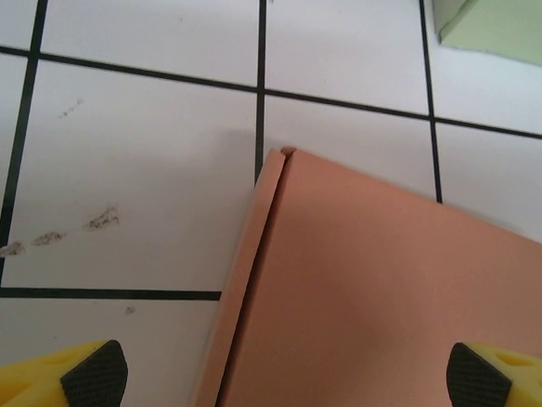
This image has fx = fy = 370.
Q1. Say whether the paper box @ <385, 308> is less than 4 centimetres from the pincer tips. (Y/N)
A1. N

